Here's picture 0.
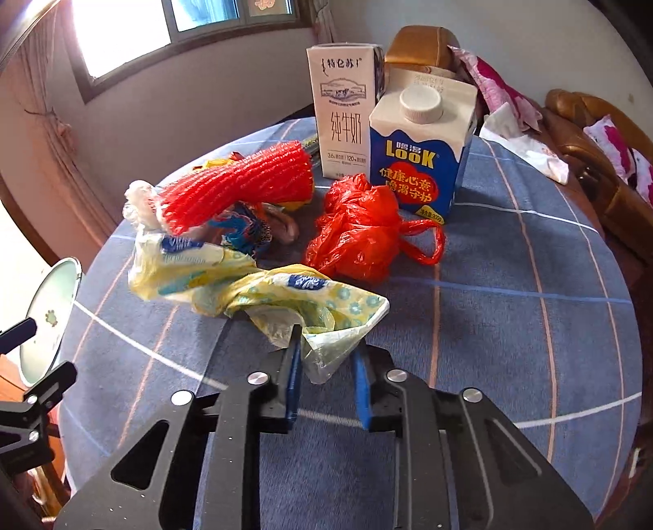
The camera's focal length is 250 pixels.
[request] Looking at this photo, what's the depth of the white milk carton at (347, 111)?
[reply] 6.9 inches
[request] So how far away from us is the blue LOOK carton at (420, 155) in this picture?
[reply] 6.2 inches
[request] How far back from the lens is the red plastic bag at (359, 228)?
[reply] 5.4 inches
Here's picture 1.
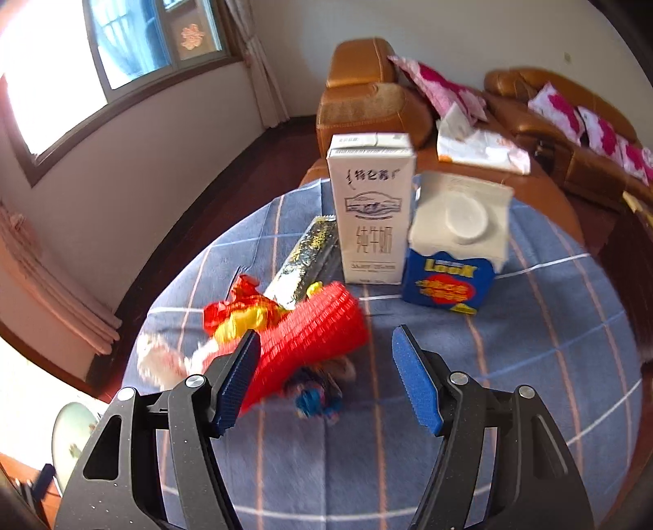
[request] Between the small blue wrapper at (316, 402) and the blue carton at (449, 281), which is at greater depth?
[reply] the blue carton
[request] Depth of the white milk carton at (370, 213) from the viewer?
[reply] 6.8 inches
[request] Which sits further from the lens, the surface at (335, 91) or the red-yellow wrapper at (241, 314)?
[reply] the surface at (335, 91)
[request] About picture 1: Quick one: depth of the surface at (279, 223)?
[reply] 11.7 inches
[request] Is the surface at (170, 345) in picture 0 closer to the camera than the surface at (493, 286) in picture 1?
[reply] yes
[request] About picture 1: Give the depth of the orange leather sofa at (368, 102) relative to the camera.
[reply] 30.8 inches
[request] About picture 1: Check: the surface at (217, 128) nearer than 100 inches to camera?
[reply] yes
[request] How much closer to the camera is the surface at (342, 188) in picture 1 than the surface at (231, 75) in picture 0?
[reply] 38.6 inches
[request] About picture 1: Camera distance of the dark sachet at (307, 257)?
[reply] 9.5 inches
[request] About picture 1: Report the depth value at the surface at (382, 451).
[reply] 5.5 inches
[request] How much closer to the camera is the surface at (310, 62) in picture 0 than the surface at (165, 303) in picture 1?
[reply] 3.8 inches
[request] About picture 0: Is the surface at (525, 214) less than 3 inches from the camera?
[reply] no
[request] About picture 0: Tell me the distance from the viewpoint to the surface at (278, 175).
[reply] 6.2 inches
